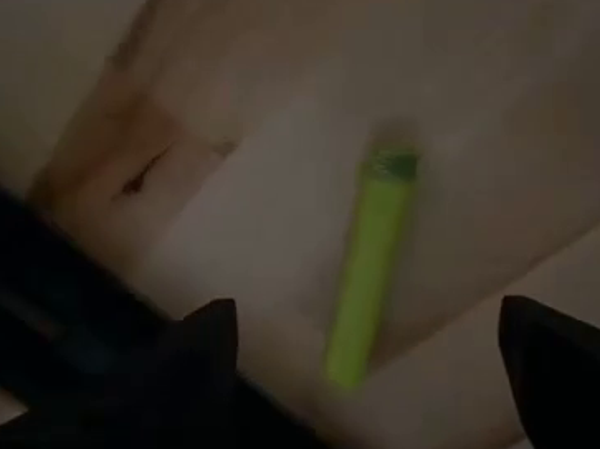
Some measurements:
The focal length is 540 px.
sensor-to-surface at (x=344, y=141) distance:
16 centimeters.
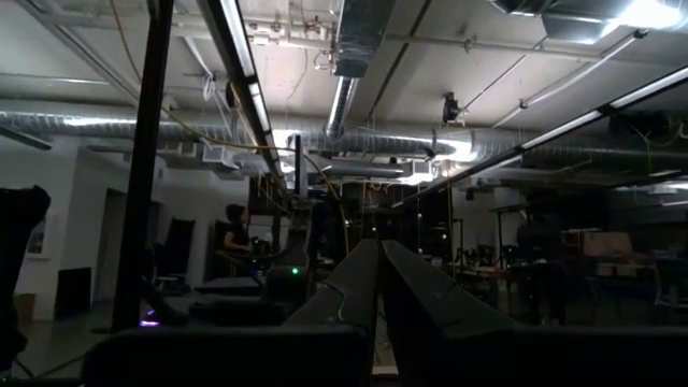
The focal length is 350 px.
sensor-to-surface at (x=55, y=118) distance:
415 centimeters.
